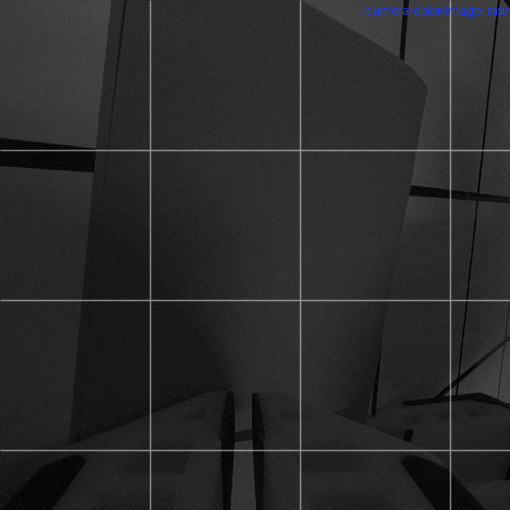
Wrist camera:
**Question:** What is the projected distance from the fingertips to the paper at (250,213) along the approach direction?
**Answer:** 20 millimeters

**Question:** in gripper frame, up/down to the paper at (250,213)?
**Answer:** up: 39 millimeters

